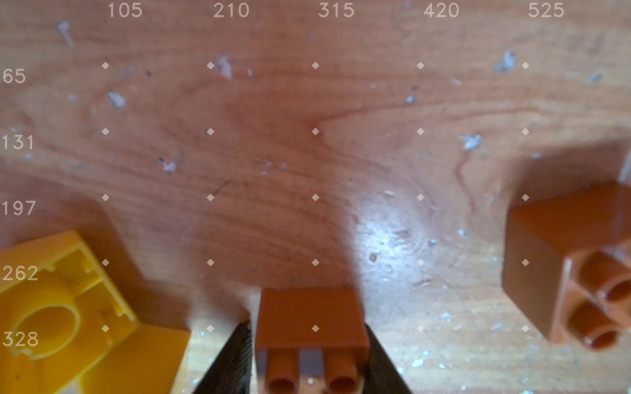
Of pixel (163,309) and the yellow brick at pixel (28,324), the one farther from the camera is pixel (163,309).
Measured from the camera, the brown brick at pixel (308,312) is 8.1 centimetres away.
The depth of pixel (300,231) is 7.9 centimetres.
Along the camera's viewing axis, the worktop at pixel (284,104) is 6.3 centimetres out.
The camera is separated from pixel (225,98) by 6.1 centimetres.
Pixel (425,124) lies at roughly 6.8 centimetres from the camera.
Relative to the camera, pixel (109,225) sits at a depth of 7.2 centimetres.
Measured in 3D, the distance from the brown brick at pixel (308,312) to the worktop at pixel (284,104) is 5.8 centimetres.
